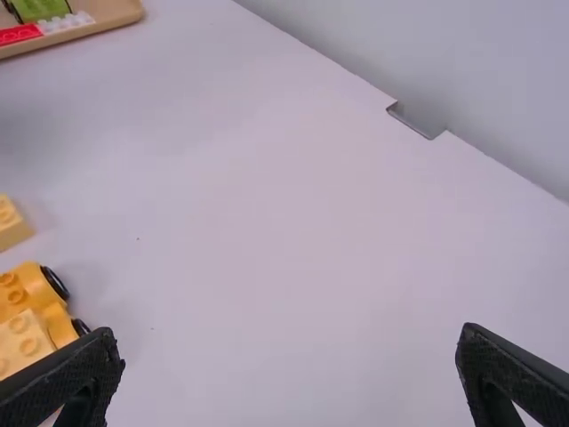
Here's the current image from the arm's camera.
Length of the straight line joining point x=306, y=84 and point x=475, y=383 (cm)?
approx 38.6 cm
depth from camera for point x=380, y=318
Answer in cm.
Roughly 25.0 cm.
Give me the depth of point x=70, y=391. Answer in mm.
The camera is 75 mm from point x=70, y=391.
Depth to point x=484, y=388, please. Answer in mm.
82 mm from the camera.
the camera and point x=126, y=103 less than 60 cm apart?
Yes
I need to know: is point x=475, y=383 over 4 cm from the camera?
Yes
